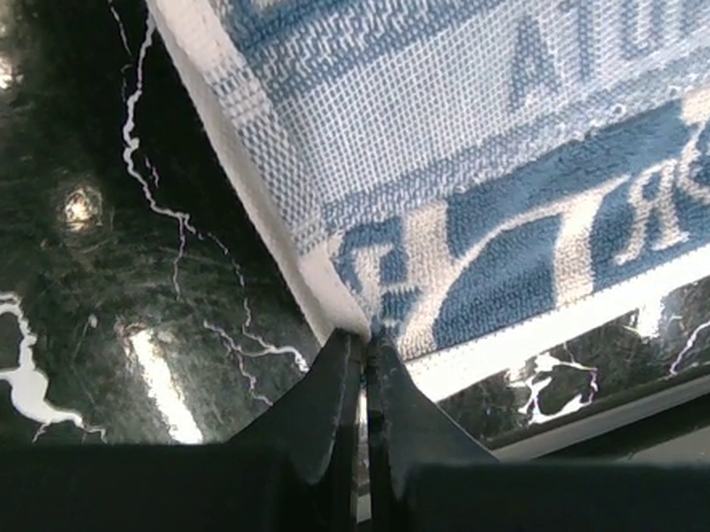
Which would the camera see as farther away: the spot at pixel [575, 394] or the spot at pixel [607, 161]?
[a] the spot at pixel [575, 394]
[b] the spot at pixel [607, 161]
[a] the spot at pixel [575, 394]

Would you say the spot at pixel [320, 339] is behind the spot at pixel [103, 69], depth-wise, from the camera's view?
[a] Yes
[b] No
[a] Yes

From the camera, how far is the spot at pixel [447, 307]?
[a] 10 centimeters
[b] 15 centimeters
[b] 15 centimeters

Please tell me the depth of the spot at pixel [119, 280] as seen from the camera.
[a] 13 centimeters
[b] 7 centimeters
[a] 13 centimeters

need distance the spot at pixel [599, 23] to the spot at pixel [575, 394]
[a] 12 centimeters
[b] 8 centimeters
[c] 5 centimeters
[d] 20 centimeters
[a] 12 centimeters

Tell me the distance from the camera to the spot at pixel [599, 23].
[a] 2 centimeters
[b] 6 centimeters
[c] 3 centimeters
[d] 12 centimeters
[d] 12 centimeters

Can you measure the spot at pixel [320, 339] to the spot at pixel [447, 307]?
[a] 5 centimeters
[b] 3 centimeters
[b] 3 centimeters

